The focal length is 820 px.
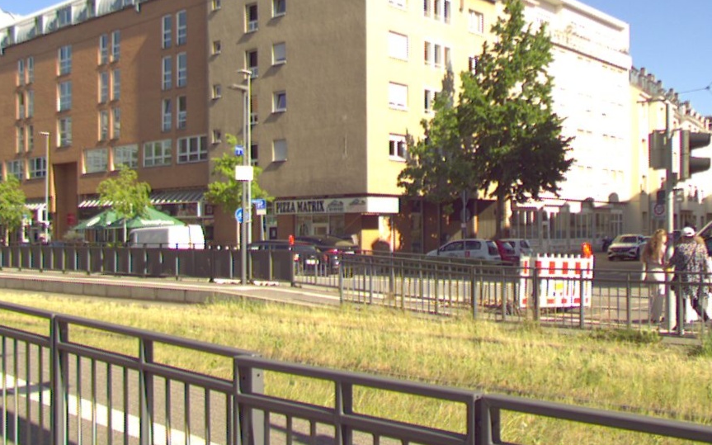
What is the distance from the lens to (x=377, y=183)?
43.5 metres

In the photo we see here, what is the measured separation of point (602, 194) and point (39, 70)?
46.9m

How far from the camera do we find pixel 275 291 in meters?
17.8

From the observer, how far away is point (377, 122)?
1715 inches

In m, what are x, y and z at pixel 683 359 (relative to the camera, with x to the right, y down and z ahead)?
(3.78, 1.53, 9.61)

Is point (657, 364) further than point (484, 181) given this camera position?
No

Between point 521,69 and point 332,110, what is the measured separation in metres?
10.6

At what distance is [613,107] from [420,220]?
93.2 feet

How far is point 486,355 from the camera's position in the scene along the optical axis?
10061mm

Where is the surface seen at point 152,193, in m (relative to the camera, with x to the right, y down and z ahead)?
(-14.29, -1.99, 57.15)

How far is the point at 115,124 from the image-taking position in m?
62.3

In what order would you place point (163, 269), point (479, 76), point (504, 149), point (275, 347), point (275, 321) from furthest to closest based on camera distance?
1. point (479, 76)
2. point (504, 149)
3. point (163, 269)
4. point (275, 321)
5. point (275, 347)

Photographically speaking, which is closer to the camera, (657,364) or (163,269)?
(657,364)

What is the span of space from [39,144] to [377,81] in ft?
115

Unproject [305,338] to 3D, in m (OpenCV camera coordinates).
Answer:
(-0.69, 1.52, 11.03)

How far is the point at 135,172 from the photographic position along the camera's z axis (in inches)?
2262

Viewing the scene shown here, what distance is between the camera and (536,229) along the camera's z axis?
196 feet

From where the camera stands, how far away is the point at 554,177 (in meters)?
44.4

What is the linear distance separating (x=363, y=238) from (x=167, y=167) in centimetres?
1740

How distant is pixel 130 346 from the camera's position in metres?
10.6

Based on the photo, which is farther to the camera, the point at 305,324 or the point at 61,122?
the point at 61,122

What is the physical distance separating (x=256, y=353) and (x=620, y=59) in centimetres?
6503

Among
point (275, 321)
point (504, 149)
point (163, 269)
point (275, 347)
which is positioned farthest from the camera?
point (504, 149)
